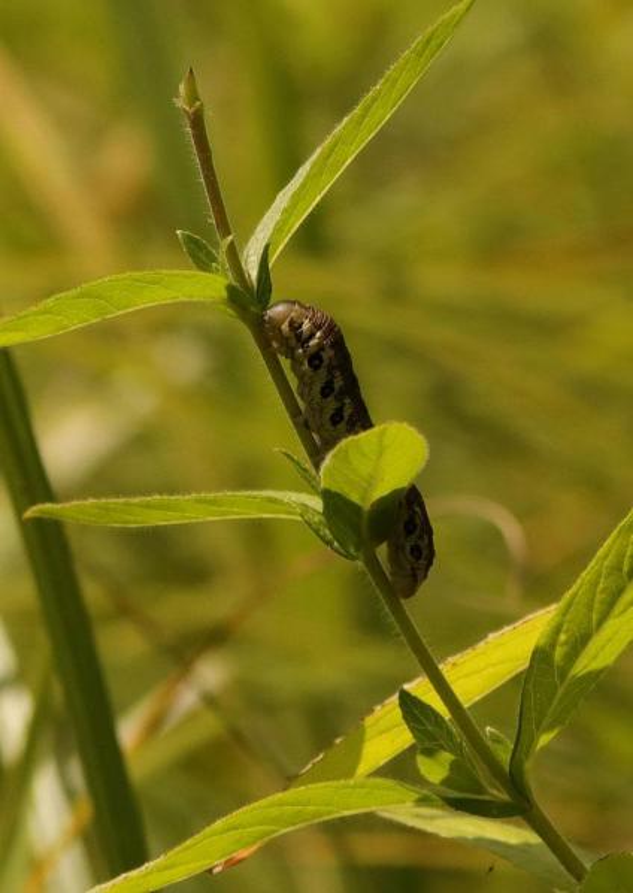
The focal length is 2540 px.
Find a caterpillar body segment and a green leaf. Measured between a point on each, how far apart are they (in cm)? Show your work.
Caterpillar body segment: at (342, 421), depth ≈ 44.3 cm
Green leaf: at (179, 508), depth ≈ 41.1 cm
Gap in the image plane ≈ 3.0 cm
Depth gap = 44.3 - 41.1 = 3.2 cm
Total distance = √(gap in the image plane² + depth gap²) = √(3.0² + 3.2²) = 4.4 cm
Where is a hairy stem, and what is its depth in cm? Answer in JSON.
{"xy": [233, 257], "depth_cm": 41.2}
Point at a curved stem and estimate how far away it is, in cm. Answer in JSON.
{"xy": [468, 720], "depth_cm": 40.6}
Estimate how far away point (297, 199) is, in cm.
41.7
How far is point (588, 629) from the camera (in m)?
0.417
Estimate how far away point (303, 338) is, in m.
0.453
